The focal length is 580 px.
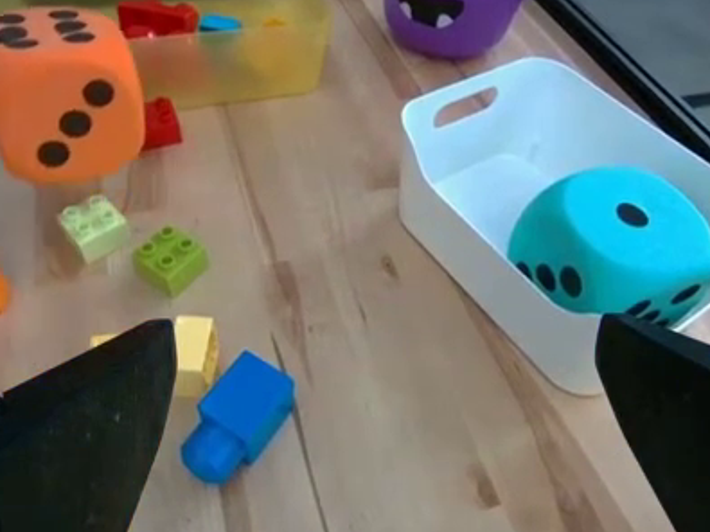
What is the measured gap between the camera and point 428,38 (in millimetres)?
507

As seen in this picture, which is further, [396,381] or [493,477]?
[396,381]

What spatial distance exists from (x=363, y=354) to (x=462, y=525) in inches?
4.04

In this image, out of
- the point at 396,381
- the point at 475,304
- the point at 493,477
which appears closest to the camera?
the point at 493,477

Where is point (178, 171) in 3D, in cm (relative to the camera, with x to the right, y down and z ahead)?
(-12.7, -6.8, 41.7)

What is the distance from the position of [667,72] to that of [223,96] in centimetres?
226.2

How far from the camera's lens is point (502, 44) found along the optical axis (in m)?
0.560

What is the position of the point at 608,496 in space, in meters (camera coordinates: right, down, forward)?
(0.128, 0.117, 0.299)

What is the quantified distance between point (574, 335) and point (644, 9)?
2.736 meters

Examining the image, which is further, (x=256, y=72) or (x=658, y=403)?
(x=256, y=72)

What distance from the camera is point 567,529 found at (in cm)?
28.8

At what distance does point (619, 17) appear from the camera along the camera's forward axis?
2454mm

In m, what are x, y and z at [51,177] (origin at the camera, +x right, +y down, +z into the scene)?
(-0.172, -0.050, 0.326)

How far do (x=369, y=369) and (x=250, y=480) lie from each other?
0.088 meters

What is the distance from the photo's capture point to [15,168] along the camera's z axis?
1.038ft

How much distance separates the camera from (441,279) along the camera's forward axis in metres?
0.377

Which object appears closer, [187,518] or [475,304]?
[187,518]

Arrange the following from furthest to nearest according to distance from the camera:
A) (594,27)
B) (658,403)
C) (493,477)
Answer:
(594,27) → (493,477) → (658,403)

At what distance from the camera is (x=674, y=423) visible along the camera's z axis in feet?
0.287

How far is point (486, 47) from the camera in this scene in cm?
52.5

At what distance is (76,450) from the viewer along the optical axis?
0.241ft

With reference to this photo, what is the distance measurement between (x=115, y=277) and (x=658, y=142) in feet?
1.131

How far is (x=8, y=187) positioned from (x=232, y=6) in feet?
0.932
